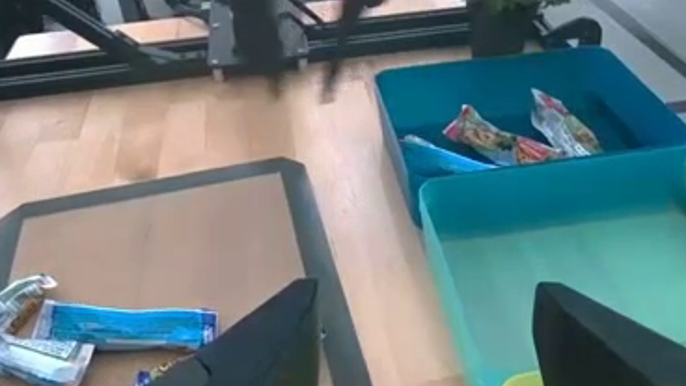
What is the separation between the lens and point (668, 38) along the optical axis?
8.280 ft

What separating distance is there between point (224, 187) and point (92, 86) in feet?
0.941

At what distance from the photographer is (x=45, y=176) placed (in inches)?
24.73

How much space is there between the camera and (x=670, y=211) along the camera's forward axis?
1.716 feet

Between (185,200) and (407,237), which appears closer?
(407,237)

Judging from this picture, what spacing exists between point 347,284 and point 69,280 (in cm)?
23.5

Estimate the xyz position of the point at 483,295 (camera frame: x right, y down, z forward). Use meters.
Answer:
(0.112, 0.081, 0.471)

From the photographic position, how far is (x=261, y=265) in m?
0.513

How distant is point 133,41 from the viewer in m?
0.752

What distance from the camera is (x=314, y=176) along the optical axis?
601 millimetres

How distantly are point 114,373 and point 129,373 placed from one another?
0.43 inches

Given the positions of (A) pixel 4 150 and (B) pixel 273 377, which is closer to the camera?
(B) pixel 273 377

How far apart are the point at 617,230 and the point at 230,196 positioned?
14.05 inches

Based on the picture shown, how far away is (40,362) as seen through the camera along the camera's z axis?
0.418 m

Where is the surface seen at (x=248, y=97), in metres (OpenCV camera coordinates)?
(-0.111, -0.113, 0.725)

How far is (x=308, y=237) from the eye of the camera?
0.536 meters

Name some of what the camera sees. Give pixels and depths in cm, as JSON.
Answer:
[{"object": "teal bin", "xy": [647, 284], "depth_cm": 46.7}, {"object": "blue bin", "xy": [629, 116], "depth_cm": 59.4}]

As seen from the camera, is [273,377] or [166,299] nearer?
[273,377]
